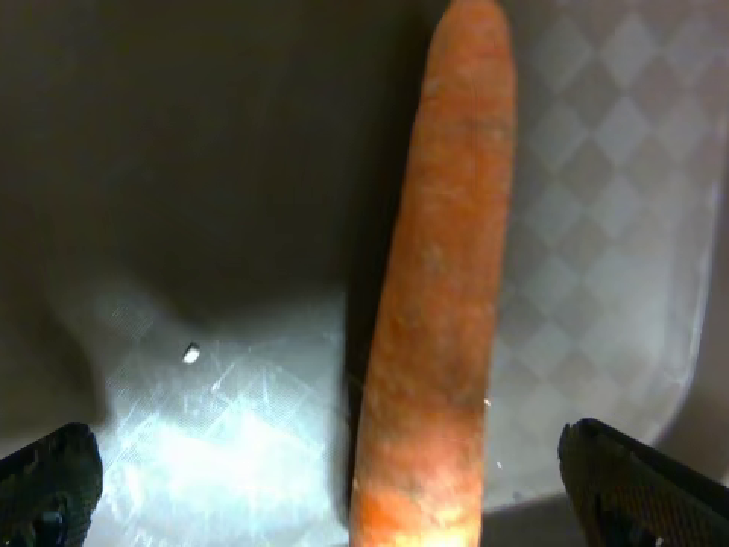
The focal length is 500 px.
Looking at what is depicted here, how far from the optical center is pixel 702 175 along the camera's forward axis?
0.430 feet

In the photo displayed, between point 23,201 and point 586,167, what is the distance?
0.400ft

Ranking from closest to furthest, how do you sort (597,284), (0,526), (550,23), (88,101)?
(0,526)
(88,101)
(550,23)
(597,284)

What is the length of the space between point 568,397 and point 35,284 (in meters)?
0.132

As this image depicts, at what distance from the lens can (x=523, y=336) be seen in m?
0.128

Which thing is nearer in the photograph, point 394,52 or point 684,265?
point 394,52

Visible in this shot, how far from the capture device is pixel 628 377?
0.464 ft

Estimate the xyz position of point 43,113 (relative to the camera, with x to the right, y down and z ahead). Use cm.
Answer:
(-5.8, -2.9, 8.5)

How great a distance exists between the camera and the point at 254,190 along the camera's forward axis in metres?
0.100

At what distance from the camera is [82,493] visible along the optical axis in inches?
3.49

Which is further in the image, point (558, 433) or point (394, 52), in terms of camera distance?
point (558, 433)

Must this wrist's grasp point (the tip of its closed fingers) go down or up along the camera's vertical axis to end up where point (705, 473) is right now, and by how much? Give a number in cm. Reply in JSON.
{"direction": "down", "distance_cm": 2.4}

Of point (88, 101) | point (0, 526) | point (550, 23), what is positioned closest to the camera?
point (0, 526)

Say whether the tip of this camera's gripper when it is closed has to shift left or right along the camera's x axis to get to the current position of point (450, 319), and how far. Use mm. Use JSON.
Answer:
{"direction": "right", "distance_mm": 24}

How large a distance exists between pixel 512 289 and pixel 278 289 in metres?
0.057

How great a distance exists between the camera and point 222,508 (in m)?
0.116

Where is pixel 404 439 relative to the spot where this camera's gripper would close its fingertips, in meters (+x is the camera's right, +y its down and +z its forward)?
(0.016, -0.002, 0.001)

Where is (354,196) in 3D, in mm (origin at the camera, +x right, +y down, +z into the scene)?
(-2, -16, 106)

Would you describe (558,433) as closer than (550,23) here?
No

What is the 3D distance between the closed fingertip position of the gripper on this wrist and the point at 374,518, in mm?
20

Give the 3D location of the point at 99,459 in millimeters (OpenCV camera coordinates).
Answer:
(-56, 39, 100)

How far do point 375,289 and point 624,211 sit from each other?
0.067m

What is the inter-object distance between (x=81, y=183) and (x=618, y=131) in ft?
0.392

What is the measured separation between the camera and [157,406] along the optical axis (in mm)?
105

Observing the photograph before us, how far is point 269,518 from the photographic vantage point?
12.0cm

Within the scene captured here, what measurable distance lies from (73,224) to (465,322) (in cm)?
7.7

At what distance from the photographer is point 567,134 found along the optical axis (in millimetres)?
117
